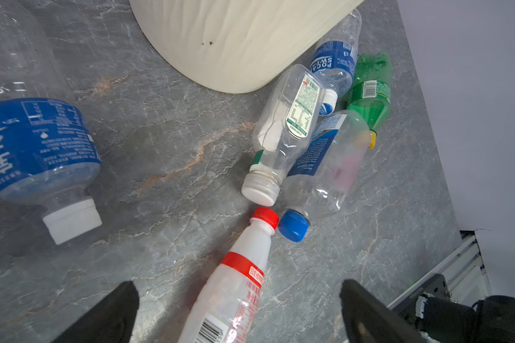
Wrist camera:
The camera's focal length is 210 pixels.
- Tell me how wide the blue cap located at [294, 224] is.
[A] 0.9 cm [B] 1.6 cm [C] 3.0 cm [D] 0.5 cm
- [C]
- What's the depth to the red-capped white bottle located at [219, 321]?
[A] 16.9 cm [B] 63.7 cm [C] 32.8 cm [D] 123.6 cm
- [A]
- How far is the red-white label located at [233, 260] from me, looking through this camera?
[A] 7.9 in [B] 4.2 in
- [A]
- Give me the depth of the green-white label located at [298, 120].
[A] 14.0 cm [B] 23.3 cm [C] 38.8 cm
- [B]
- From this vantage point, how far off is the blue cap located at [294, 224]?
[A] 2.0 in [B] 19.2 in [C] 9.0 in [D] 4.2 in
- [C]
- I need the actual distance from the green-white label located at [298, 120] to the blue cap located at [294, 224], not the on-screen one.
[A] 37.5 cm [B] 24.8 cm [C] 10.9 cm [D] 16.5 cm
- [C]
